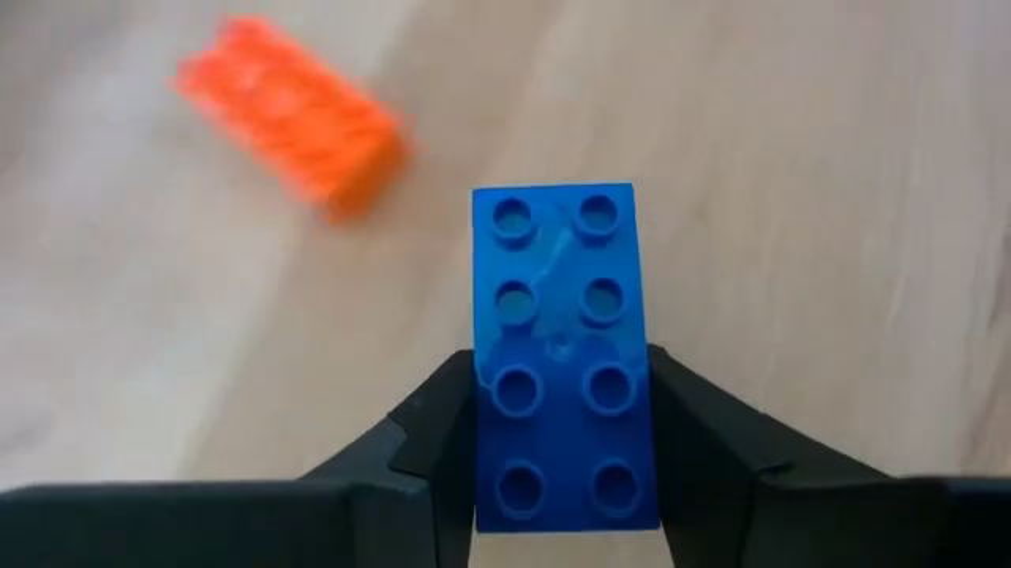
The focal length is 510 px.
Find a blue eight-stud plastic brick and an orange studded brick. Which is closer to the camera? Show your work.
Blue eight-stud plastic brick: pixel (563, 355), depth ≈ 8.9 cm
Orange studded brick: pixel (291, 109), depth ≈ 14.4 cm
Compare the depths: 8.9 < 14.4
Closer to the camera: blue eight-stud plastic brick
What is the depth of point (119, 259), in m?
0.161
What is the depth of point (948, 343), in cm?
13.5
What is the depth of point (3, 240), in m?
0.165
